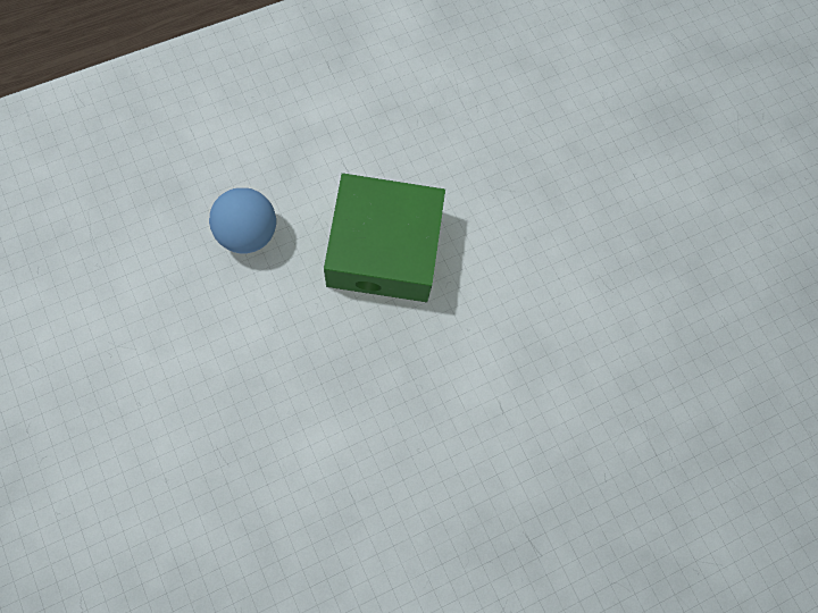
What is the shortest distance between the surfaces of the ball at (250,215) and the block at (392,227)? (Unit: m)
0.035

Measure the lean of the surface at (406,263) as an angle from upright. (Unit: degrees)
90

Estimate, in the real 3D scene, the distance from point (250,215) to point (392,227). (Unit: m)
0.083

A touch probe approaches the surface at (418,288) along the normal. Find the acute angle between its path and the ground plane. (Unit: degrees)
1

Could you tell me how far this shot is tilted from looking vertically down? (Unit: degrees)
18

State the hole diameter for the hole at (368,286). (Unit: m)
0.016

